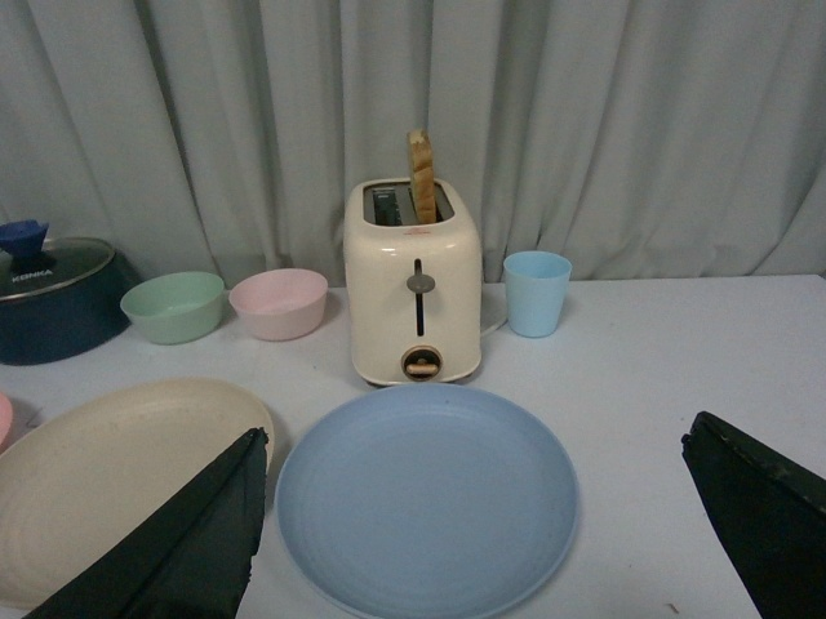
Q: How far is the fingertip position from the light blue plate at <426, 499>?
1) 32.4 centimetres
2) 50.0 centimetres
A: 1
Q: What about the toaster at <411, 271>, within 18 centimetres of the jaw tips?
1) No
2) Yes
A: 1
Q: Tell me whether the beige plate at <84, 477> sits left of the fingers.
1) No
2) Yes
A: 2
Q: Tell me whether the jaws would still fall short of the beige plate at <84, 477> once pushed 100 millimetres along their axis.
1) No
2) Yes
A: 2
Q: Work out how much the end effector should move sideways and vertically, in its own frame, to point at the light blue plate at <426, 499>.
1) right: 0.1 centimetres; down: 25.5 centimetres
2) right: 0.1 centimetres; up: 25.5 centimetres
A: 1
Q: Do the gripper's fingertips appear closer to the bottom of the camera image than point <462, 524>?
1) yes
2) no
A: 2
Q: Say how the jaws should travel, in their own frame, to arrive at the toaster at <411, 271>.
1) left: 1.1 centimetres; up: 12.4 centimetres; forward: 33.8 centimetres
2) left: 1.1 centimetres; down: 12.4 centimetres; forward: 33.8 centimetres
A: 2
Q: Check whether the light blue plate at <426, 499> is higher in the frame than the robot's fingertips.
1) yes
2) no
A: 2
